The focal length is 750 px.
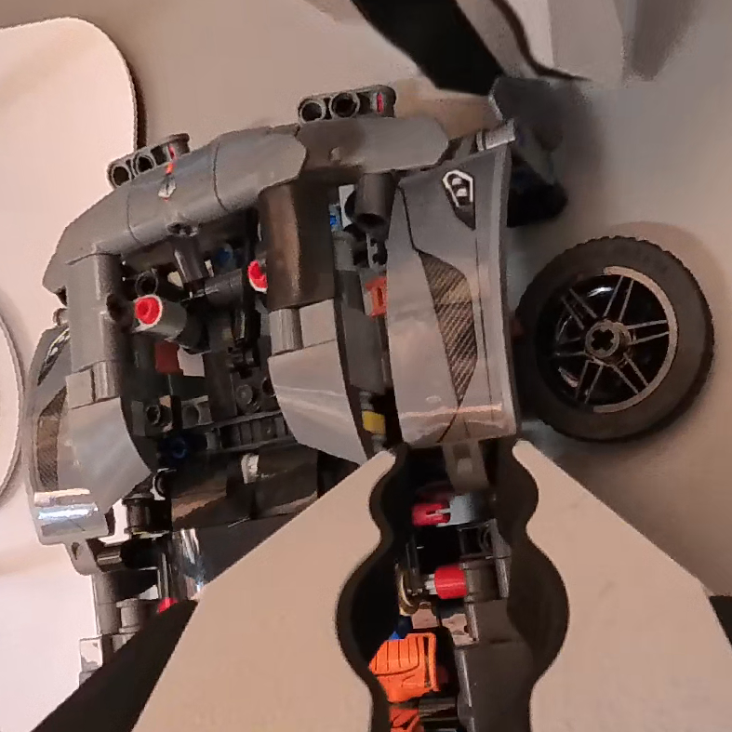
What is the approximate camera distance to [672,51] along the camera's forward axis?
0.563 ft

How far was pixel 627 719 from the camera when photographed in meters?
0.069

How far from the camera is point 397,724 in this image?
148 millimetres

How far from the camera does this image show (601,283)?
0.529 feet
